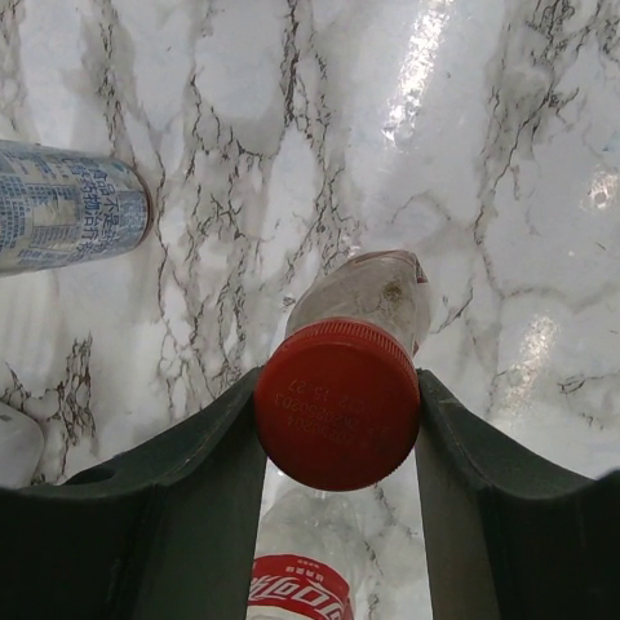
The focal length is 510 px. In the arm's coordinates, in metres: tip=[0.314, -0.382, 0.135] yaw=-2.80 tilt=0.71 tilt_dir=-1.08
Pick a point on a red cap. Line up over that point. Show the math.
Red cap: pixel (336, 393)
Where the gripper would land: (342, 379)
Error right in the picture ≈ 0.003 m
Error up in the picture ≈ 0.006 m (measured in the arm's xy plane; from this camera angle, the point appears below the landing spot)
Picture right, in the arm's axes = (cos(yaw), sin(yaw)) = (cos(-2.80), sin(-2.80)) = (-0.942, -0.335)
Picture up, in the arm's axes = (-sin(yaw), cos(yaw)) = (0.335, -0.942)
Move = error right × picture right + error up × picture up = 0.003 × (-0.942, -0.335) + 0.006 × (0.335, -0.942) = (-0.001, -0.007) m
Target = tip + move = (0.314, -0.382) + (-0.001, -0.007) = (0.313, -0.389) m
Length of the move = √((-0.001)² + (-0.007)²) = 0.007 m
Lined up before moving (within 0.02 m)? 0.007 < 0.02, so yes
